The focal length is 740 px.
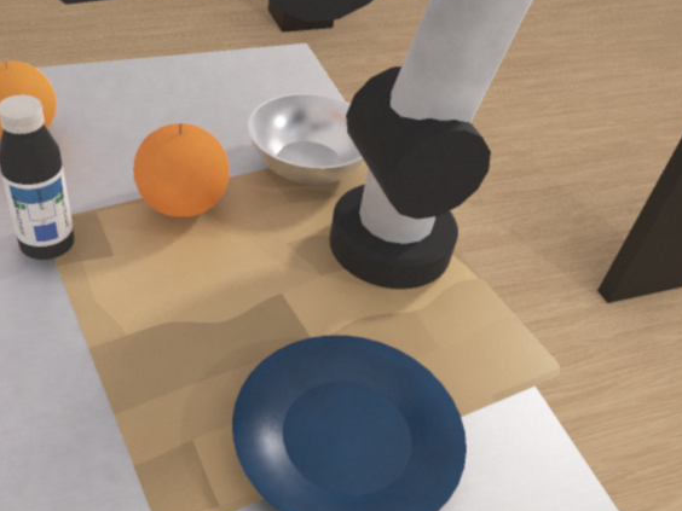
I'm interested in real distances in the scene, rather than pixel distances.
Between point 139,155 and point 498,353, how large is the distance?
0.334 meters

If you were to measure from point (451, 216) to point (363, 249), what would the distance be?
0.302 feet

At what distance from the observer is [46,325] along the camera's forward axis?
21.56 inches

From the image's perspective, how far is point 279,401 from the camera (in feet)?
1.700

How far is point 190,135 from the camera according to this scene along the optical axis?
614 mm

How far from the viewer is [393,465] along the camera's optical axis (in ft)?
1.637

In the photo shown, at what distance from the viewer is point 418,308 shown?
2.006ft

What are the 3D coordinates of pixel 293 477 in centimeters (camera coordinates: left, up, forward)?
(3.1, -14.4, 47.7)

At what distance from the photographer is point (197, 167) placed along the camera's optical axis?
0.605 metres

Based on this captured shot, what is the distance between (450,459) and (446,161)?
209mm

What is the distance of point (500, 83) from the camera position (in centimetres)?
275.5

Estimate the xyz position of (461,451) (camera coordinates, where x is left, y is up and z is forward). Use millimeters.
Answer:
(-80, -131, 501)

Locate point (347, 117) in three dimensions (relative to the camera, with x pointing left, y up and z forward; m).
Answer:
(-0.005, 0.109, 0.593)

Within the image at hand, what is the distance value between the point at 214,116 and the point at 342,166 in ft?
0.598

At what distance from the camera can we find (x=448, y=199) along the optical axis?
57.4 cm

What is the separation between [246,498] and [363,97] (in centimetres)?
30.7

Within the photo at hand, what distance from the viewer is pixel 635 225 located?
1855 millimetres
